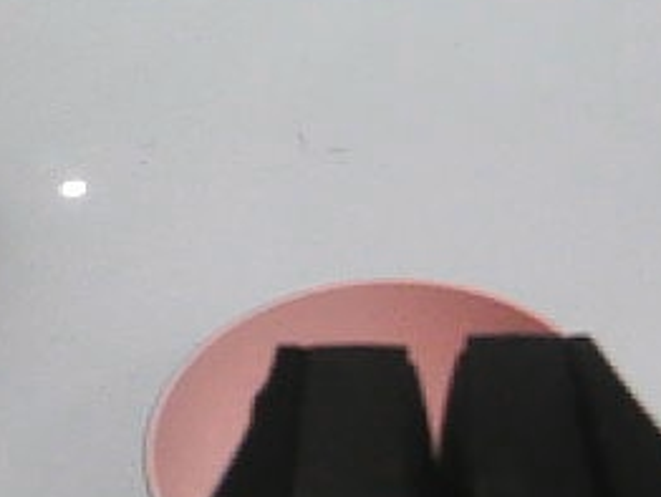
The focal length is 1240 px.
Q1. how much further back is the spot at pixel (172, 31) compared to the spot at pixel (268, 192)
Write numbers in words.
A1. Fifteen centimetres

Q2. Looking at this photo, what's the depth of the spot at pixel (412, 117)? Write numbers in words.
A2. Sixty-three centimetres

Q3. Let me know the depth of the spot at pixel (493, 493). Write numbers in words.
A3. Nine centimetres

Q4. distance camera the spot at pixel (46, 147)
Write numbers in words.
A4. Sixty-one centimetres

Q5. the spot at pixel (228, 452) vs the spot at pixel (147, 359), which is further away
A5. The spot at pixel (147, 359)

Q6. I'm wondering how far the spot at pixel (228, 452) is from the spot at pixel (147, 359). Write numbers in words.
A6. Nine centimetres

Q7. Tell me how far it is between the spot at pixel (172, 31) and the spot at pixel (493, 493). Write numbers in words.
A7. Sixty-six centimetres

